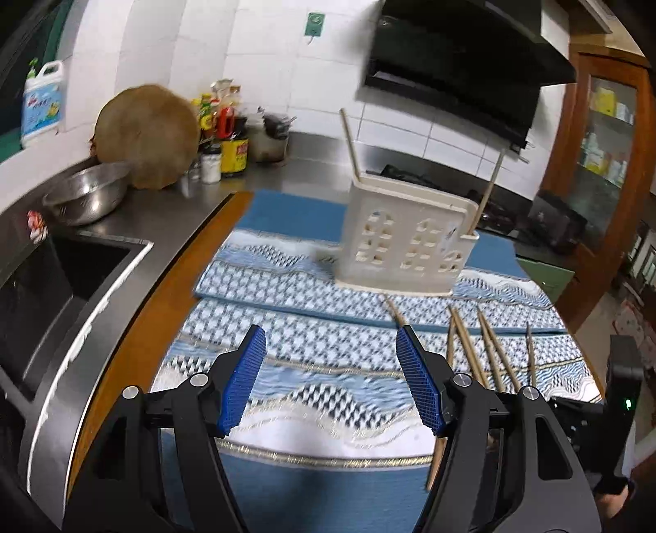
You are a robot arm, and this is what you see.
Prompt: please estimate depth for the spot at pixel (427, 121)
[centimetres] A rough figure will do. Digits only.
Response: 97

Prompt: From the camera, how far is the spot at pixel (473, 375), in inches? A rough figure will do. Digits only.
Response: 10

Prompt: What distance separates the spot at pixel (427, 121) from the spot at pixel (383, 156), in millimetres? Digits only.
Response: 282

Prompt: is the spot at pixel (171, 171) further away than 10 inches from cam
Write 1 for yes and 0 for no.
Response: 1

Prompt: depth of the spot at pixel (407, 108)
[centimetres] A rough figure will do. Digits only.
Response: 94

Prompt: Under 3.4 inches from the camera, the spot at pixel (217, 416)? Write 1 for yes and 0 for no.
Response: 1

